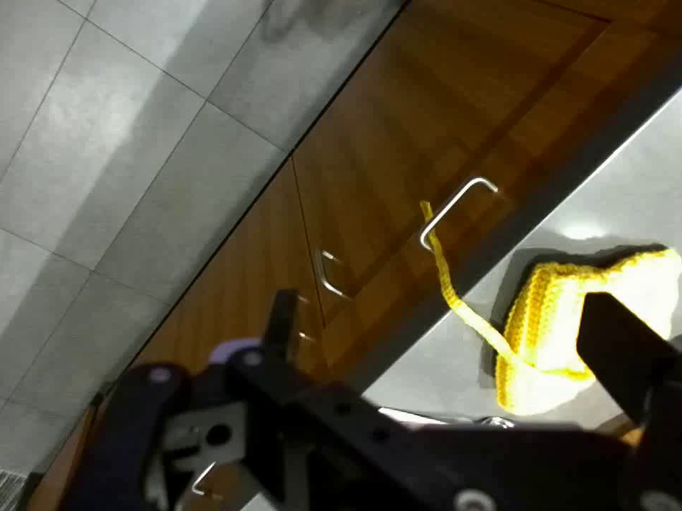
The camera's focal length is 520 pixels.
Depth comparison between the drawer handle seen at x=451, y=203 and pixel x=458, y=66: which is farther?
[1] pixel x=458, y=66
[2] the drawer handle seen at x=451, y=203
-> [1]
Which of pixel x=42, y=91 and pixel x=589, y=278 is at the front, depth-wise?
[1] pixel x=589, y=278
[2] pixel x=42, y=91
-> [1]
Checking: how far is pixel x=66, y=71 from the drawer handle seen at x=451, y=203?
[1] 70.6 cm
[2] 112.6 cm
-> [2]
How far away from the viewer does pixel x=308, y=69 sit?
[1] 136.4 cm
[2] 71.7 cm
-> [1]
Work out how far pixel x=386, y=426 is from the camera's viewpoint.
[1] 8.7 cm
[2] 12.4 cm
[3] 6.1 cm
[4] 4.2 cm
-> [1]
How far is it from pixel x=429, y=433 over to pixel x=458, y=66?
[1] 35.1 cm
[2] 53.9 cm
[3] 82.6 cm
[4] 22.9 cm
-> [3]
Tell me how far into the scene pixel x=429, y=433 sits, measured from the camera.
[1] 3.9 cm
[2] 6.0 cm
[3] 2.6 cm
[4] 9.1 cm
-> [4]
